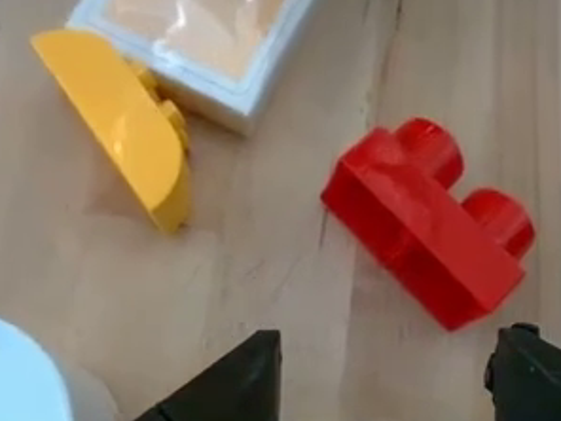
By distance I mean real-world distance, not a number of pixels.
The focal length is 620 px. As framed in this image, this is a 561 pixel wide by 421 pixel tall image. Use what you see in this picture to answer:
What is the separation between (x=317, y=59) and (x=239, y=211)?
0.063 meters

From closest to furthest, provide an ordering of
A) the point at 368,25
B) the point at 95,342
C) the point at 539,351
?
the point at 539,351 → the point at 95,342 → the point at 368,25

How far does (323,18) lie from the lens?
228 mm

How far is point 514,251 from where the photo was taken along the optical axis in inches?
7.32

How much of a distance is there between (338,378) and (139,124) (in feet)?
0.323

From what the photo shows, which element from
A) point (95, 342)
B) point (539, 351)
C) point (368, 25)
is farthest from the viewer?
point (368, 25)

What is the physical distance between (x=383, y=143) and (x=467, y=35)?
0.076 meters

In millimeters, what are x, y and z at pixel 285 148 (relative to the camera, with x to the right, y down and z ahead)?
(2, -21, 213)

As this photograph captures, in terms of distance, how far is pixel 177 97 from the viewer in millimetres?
206

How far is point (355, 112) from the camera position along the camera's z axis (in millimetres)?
218

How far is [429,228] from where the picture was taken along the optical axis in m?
0.175

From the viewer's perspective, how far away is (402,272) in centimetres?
19.4

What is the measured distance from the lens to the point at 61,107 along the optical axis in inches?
8.40

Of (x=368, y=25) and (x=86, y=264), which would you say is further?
(x=368, y=25)

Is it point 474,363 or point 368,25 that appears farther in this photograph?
point 368,25

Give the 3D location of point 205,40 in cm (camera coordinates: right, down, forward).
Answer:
(-2.3, -5.4, 20.2)

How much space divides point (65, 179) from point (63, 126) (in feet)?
0.061

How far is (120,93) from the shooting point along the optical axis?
0.599 ft

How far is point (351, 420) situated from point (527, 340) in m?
0.106

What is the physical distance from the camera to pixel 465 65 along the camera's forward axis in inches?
8.89

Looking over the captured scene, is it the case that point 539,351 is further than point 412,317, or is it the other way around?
point 412,317

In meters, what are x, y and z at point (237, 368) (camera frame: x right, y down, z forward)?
(-0.006, 0.022, 0.086)

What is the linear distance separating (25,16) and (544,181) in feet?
0.627
